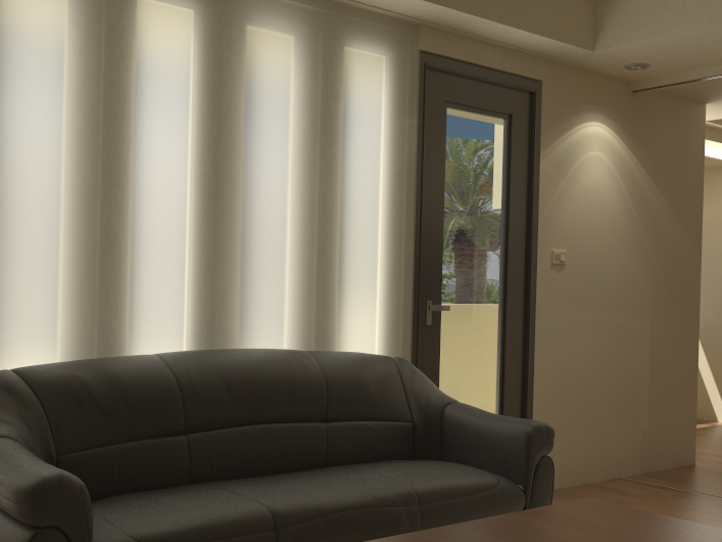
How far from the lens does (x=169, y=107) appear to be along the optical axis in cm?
388

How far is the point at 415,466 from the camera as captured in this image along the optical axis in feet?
12.2

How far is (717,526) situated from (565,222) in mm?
1945

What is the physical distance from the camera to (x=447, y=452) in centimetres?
414

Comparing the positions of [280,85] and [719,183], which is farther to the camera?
[719,183]

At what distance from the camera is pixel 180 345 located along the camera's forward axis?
391 centimetres

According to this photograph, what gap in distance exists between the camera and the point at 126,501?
9.93ft

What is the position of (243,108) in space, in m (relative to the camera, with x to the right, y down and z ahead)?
(-0.53, -0.73, 4.12)

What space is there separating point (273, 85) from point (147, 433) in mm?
1745

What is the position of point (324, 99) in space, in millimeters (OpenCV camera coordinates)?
(-178, -826, 4404)

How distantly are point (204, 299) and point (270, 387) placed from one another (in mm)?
545

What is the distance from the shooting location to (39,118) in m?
3.53

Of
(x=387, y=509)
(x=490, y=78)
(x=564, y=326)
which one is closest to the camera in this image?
(x=387, y=509)

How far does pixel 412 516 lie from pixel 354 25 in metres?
2.44

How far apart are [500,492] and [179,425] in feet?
4.34

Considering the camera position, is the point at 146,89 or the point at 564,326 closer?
the point at 146,89

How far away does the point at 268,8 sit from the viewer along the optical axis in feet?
13.8

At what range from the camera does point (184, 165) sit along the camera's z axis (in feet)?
12.9

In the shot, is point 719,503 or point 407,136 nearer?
point 407,136

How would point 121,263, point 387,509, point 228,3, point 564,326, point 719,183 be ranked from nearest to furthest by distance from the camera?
point 387,509 < point 121,263 < point 228,3 < point 564,326 < point 719,183

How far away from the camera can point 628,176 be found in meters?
6.01

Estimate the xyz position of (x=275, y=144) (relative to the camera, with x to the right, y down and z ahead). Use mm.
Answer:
(-399, -585, 4222)

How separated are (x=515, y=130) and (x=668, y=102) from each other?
5.20 feet
